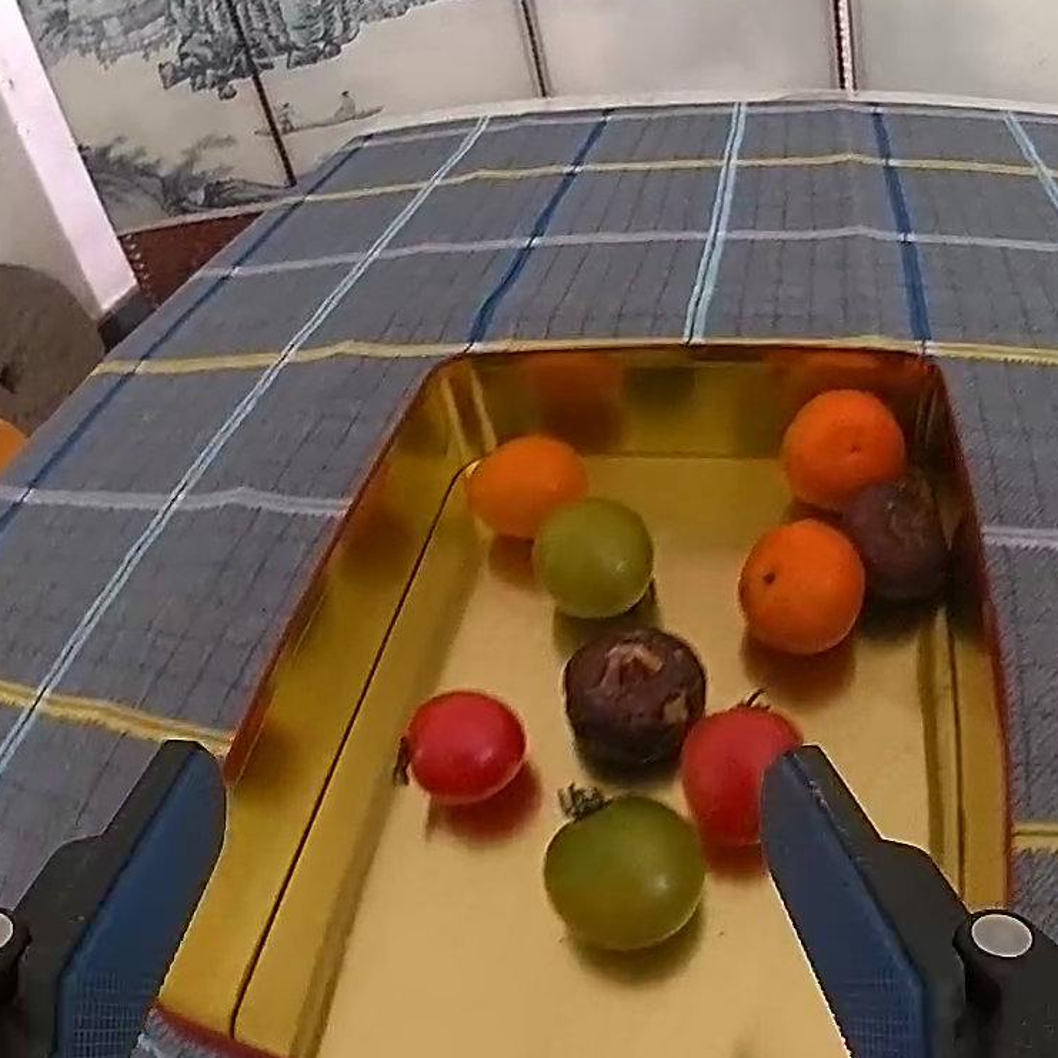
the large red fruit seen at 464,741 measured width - 0.031 metres
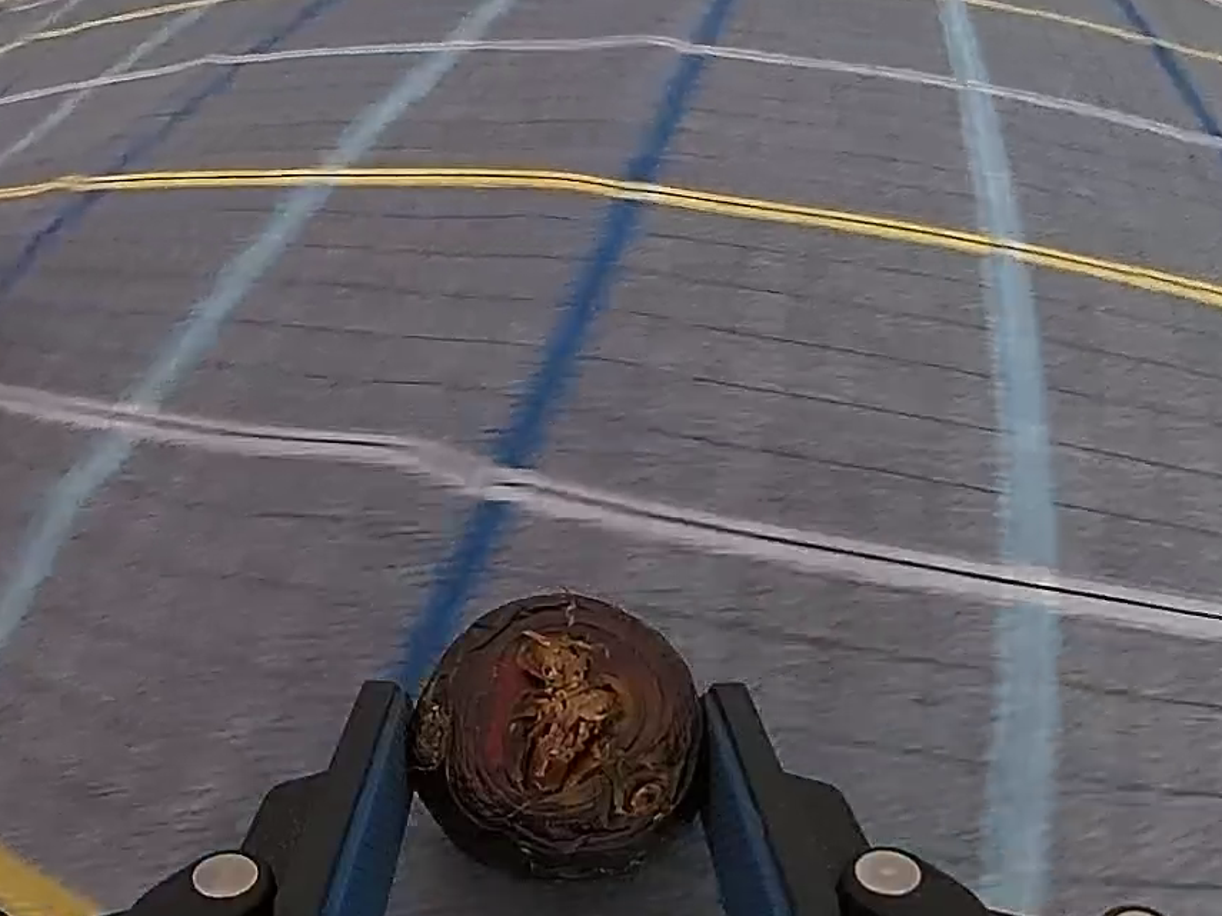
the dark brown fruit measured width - 0.035 metres
